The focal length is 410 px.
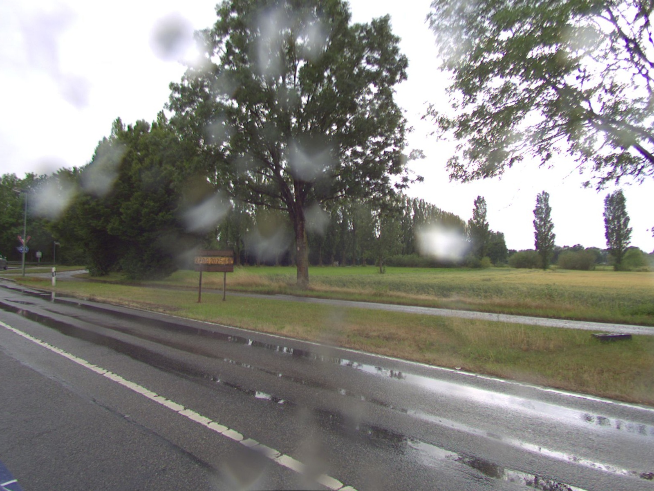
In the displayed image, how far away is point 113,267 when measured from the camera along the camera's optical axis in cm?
3130

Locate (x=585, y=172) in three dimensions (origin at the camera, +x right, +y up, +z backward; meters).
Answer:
(10.54, 2.92, -17.45)

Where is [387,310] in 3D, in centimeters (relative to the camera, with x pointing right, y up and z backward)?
(176, -187, -1217)

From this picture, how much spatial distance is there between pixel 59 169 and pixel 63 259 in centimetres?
4752

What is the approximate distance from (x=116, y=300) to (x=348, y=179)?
11457 millimetres

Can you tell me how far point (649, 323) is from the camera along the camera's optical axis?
37.4 ft

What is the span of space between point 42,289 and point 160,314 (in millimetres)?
12112

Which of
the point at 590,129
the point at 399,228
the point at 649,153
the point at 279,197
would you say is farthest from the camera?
the point at 399,228

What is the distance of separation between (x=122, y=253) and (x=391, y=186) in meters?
19.1

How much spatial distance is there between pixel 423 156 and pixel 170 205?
15385 mm

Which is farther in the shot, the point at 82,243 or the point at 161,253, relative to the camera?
the point at 82,243

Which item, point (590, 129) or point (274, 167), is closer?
point (590, 129)

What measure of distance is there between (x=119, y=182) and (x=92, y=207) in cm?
222

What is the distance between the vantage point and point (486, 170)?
11551 millimetres

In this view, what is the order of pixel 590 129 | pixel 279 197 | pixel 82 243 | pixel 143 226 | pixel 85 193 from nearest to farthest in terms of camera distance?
pixel 590 129 < pixel 279 197 < pixel 143 226 < pixel 85 193 < pixel 82 243

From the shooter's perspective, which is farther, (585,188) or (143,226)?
(143,226)

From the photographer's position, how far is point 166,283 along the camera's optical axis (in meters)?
24.7

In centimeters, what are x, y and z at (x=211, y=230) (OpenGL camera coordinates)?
(-762, 97, -2630)

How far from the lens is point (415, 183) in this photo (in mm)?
19428

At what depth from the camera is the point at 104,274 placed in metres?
30.3

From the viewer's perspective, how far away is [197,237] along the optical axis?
2606 cm

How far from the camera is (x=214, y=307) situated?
499 inches

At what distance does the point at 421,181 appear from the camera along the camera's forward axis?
19560 mm
